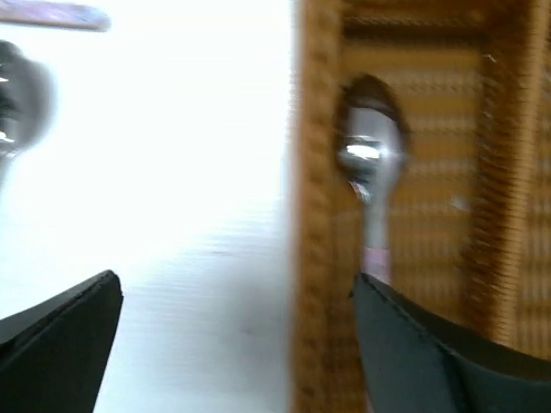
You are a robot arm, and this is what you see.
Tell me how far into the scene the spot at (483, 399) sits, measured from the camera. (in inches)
2.6

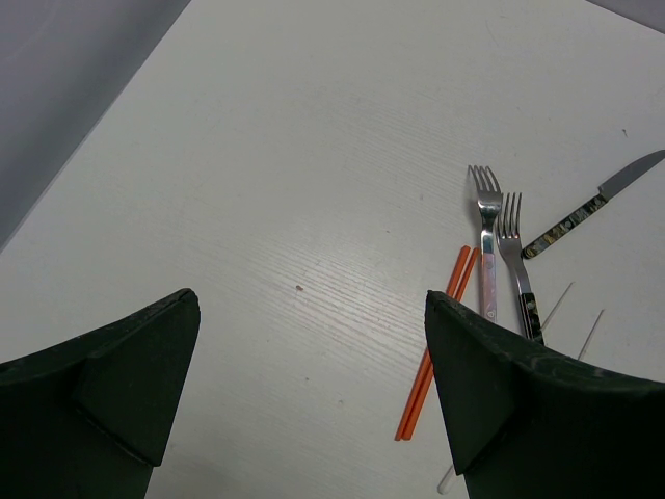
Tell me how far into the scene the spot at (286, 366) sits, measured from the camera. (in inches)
13.8

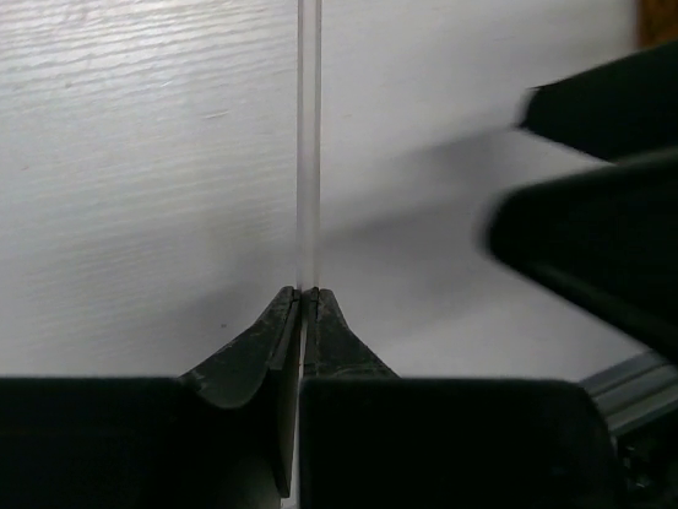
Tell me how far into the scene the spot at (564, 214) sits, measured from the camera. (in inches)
3.0

